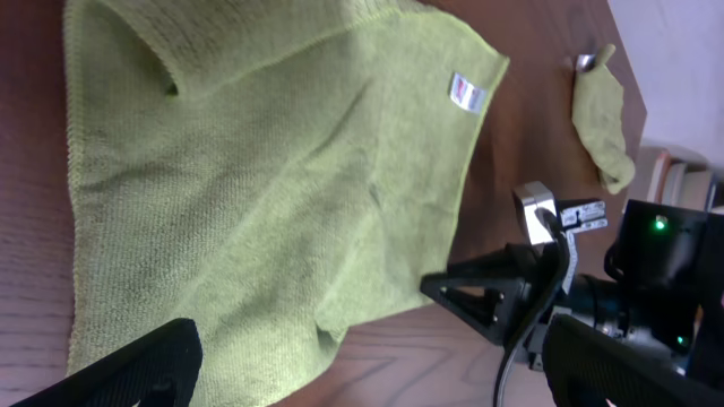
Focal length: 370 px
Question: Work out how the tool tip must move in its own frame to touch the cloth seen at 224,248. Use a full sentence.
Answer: Using the gripper's own axes, the move from the fingertips to the cloth seen at 224,248 is 6.6 cm left, 2.3 cm down and 7.7 cm forward.

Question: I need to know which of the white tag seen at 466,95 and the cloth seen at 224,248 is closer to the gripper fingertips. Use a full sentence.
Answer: Looking at the white tag seen at 466,95 and the cloth seen at 224,248, the one closer to the robot's fingers is the cloth.

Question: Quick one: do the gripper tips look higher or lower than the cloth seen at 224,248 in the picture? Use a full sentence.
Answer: The gripper tips are lower in the picture.

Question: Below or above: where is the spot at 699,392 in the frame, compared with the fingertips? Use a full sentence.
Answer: The spot at 699,392 appears below the fingertips in the frame.

